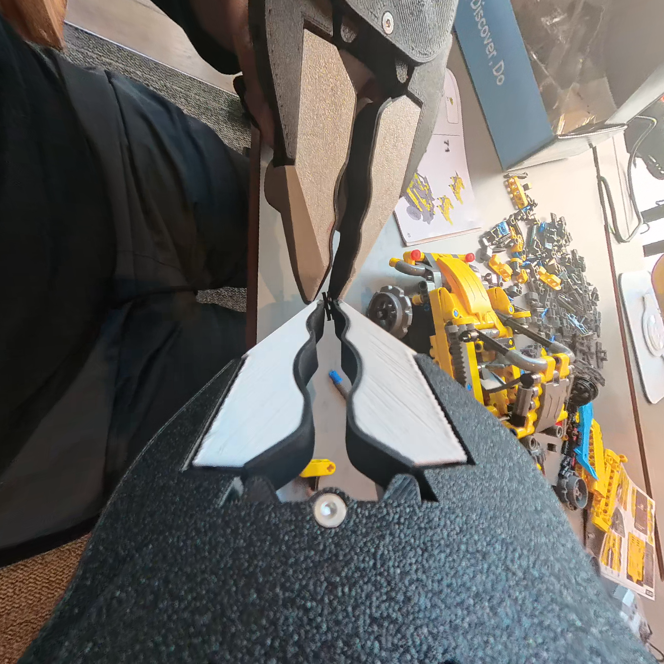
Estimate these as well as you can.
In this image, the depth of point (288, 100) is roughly 9.8 centimetres.
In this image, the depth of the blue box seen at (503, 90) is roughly 30.9 centimetres.
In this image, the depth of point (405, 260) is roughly 21.3 centimetres.
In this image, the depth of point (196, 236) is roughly 27.3 centimetres.
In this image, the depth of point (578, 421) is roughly 34.1 centimetres.
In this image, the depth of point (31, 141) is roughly 14.8 centimetres.
